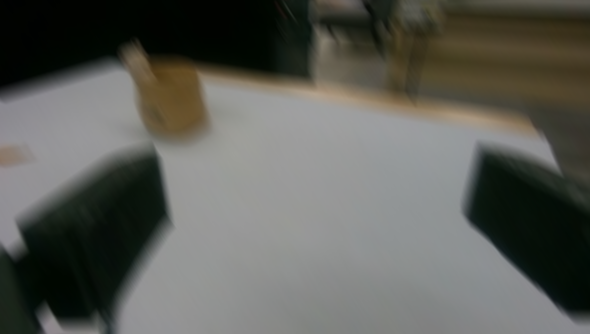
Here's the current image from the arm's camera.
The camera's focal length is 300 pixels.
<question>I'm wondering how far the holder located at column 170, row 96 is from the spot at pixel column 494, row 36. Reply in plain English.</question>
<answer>Roughly 1434 mm.</answer>
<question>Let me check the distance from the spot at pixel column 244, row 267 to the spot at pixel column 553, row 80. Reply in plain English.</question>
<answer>approx 1575 mm</answer>
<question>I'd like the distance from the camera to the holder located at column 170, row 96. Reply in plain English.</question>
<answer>The holder located at column 170, row 96 sits about 350 mm away.</answer>
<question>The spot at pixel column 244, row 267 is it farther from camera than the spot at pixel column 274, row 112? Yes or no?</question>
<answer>No</answer>
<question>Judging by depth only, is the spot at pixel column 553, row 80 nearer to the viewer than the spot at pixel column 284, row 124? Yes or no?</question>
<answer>No</answer>
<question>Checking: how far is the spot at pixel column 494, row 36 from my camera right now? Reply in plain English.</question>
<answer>Around 1272 mm.</answer>
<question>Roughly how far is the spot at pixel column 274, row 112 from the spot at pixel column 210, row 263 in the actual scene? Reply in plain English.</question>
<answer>Close to 268 mm.</answer>
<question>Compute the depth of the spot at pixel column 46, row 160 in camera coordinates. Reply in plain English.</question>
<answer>About 346 mm from the camera.</answer>
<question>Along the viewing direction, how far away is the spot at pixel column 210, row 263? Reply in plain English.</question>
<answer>226 mm.</answer>
